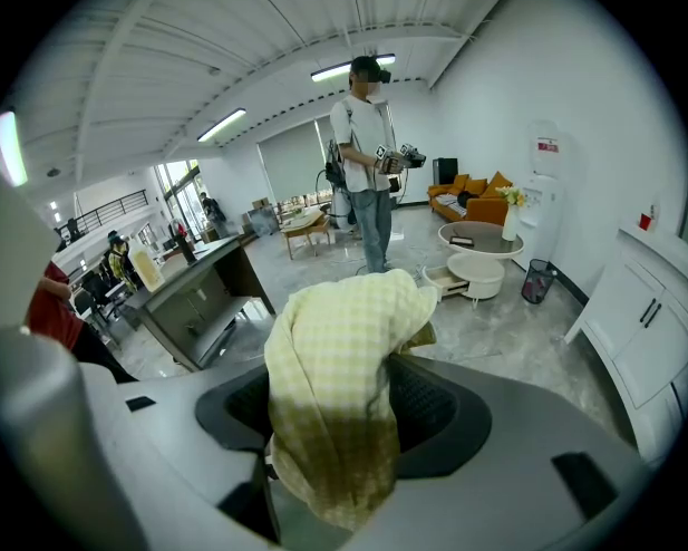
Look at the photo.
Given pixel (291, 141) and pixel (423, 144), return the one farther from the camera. Pixel (291, 141), it's more distant.
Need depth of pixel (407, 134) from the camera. Somewhere near 2.88 m.
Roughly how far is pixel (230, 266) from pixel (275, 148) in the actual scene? They're about 4.13 m apart.
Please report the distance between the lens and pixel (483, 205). That's 1.40 m.
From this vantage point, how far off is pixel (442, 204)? Its depth is about 2.25 m.
